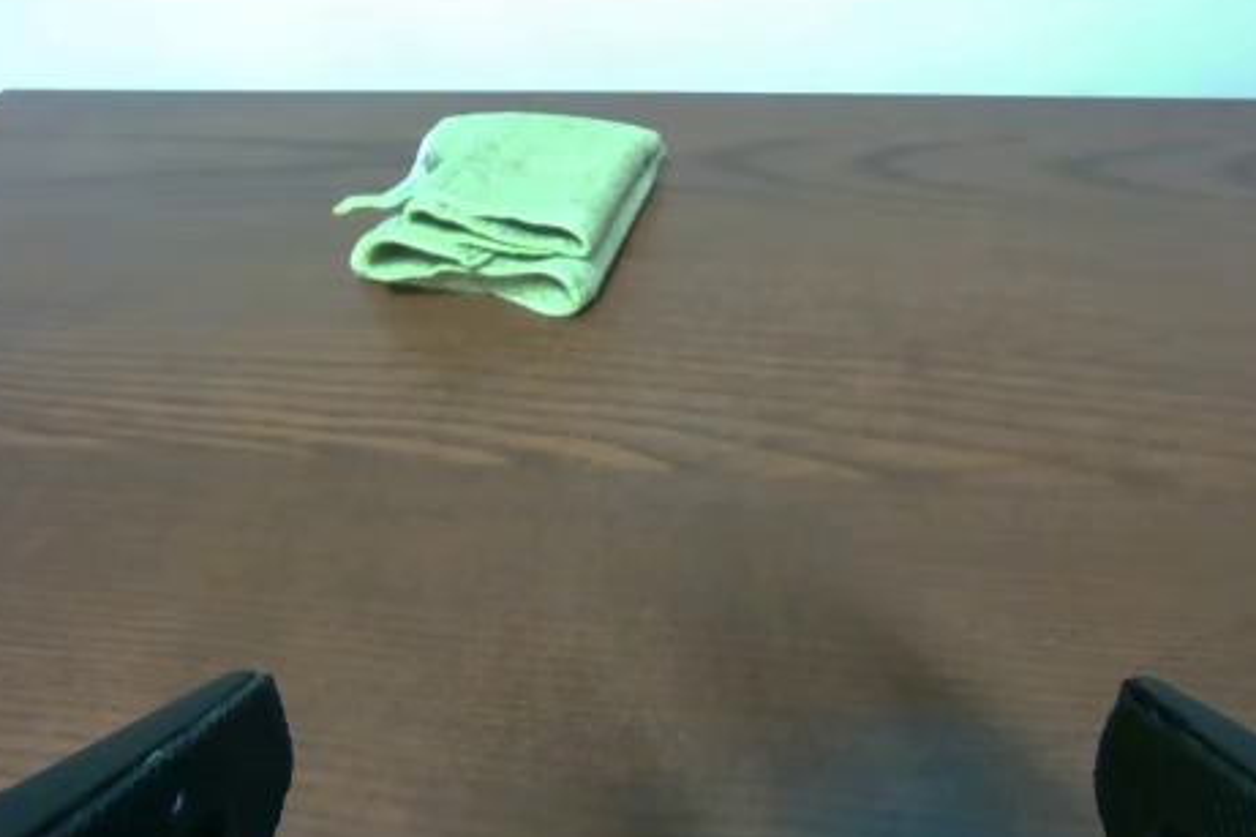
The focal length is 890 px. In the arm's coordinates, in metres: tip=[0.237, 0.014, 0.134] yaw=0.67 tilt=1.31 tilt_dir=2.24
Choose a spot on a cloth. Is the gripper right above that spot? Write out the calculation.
Cloth: at (510, 211)
Going straight down, the gripper lands: below the image
Error right in the image: about -0.079 m
Error up in the image: about 0.308 m
Image right, in the arm's axes = (cos(yaw), sin(yaw)) = (cos(0.67), sin(0.67)) = (0.784, 0.621)
Image up, in the arm's axes = (-sin(yaw), cos(yaw)) = (-0.621, 0.784)
Move = error right * image right + error up * image up = -0.079 * (0.784, 0.621) + 0.308 * (-0.621, 0.784) = (-0.253, 0.192) m
Target = tip + move = (0.237, 0.014) + (-0.253, 0.192) = (-0.016, 0.206) m
Length of the move = sqrt((-0.253)^2 + 0.192^2) = 0.318 m
Lined up (within 0.02 m)? 0.318 >= 0.02, so no
